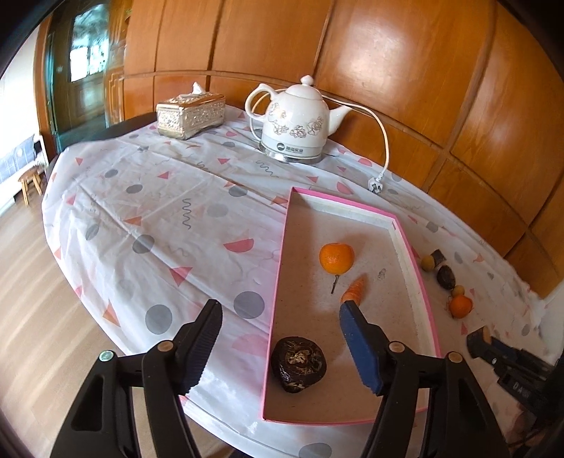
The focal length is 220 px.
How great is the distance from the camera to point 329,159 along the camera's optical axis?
0.504m

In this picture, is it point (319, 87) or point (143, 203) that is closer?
point (143, 203)

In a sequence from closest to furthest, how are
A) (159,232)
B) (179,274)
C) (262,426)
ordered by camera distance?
(262,426) < (179,274) < (159,232)

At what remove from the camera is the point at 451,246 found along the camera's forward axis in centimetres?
37.0

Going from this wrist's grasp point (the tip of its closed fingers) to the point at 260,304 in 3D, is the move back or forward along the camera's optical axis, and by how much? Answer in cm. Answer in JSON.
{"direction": "forward", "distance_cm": 8.3}

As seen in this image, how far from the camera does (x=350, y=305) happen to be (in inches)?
4.06

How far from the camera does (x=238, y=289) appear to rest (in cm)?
22.0

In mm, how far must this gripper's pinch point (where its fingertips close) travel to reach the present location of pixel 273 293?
96

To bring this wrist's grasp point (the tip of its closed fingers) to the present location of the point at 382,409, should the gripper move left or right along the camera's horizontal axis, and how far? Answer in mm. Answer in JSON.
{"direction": "right", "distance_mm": 30}

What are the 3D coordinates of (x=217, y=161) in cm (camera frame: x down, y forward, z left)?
(-16.9, 39.9, 12.5)

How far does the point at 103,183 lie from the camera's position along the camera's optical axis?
11.61 inches

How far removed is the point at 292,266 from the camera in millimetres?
249

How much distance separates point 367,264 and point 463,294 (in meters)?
0.210

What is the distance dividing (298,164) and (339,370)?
389 millimetres

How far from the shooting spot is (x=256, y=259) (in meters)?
0.252

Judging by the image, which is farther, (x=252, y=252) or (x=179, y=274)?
(x=252, y=252)

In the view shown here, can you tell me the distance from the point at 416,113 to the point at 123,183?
0.648m

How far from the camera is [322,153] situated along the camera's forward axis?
519 millimetres

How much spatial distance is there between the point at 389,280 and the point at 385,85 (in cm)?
45.5

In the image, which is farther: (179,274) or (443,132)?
(443,132)

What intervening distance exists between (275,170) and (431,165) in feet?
1.319

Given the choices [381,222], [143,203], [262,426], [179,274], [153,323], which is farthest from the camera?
[381,222]

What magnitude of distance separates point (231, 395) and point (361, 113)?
59.9 centimetres

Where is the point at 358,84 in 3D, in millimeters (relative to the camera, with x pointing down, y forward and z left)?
(-399, 399, -194)

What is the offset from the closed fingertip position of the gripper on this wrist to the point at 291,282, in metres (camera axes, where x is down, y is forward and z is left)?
(0.006, 0.104, -0.013)

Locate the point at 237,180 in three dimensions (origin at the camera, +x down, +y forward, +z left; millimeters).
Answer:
(-112, 361, 73)

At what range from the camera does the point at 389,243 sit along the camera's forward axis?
0.318 metres
